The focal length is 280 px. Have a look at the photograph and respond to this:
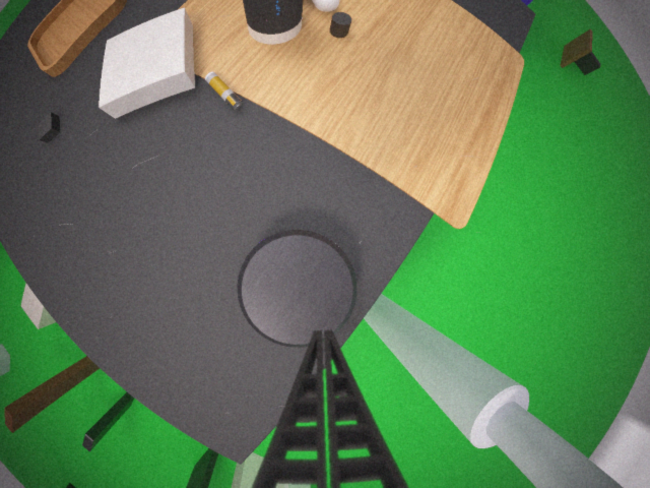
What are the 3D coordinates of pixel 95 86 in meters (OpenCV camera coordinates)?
(-0.246, -0.168, 0.192)

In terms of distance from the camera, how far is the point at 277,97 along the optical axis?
213mm

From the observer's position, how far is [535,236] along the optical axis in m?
1.26

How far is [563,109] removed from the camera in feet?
4.21

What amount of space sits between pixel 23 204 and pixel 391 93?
0.42m

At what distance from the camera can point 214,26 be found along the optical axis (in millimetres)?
203

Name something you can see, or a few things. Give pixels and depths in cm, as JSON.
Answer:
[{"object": "battery", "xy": [223, 90], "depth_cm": 19.8}, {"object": "block", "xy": [49, 127], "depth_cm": 17.2}, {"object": "can", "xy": [297, 287], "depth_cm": 18.7}, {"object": "cap", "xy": [340, 24], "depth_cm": 19.7}, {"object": "box", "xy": [147, 64], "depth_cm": 17.0}]

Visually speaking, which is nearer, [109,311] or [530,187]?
[109,311]

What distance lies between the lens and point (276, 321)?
0.19m

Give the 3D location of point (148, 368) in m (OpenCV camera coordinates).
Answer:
(-0.167, 0.118, 0.209)

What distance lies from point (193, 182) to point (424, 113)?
21.4cm

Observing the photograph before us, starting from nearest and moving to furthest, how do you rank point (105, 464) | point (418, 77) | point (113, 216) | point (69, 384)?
point (113, 216) < point (418, 77) < point (69, 384) < point (105, 464)

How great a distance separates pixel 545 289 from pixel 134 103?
1889 mm

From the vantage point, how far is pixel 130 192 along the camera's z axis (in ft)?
0.67

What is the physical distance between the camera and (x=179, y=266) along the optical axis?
21.1cm

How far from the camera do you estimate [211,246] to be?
21.4 cm

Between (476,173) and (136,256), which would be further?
(476,173)

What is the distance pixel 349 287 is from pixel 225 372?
0.14 m
